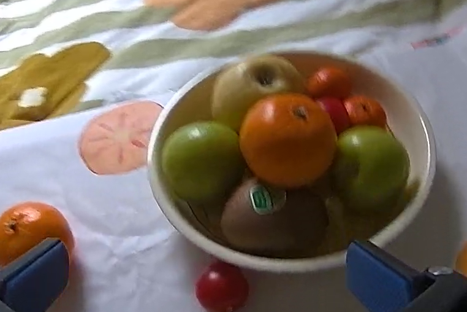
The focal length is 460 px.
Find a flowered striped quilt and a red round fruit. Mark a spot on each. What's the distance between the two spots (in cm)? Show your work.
Flowered striped quilt: at (121, 11), depth ≈ 88.2 cm
Red round fruit: at (223, 285), depth ≈ 25.8 cm
Difference in the image plane ≈ 38.0 cm
Depth difference = 88.2 - 25.8 = 62.4 cm
Distance = √(difference in the image plane² + depth difference²) = √(38.0² + 62.4²) = 73.1 cm
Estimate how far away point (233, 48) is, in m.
0.75
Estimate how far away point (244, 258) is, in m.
0.25
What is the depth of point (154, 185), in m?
0.30
